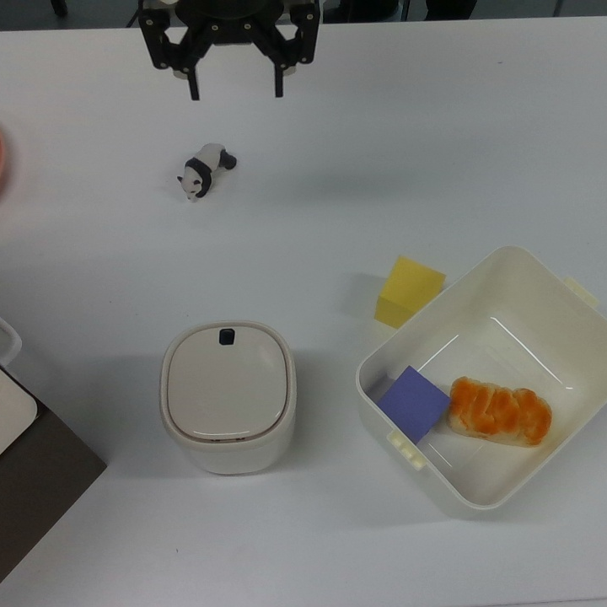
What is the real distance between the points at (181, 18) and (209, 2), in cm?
5.1
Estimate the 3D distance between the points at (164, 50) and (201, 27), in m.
0.04
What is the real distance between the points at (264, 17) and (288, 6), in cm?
2.1
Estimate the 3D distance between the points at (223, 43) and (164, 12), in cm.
5.2
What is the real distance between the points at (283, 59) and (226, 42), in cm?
5.1
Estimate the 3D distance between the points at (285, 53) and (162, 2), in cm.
10.9
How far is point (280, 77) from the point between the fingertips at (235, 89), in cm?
4.9
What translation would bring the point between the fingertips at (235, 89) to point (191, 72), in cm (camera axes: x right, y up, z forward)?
-3.2, 0.3, -4.0
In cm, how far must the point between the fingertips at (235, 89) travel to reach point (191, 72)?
5.2
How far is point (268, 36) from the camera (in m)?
0.62
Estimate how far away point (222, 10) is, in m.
0.55
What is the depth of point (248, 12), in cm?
55.4
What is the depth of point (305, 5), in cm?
59.2
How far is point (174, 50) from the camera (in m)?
0.63
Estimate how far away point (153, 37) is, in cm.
59.8
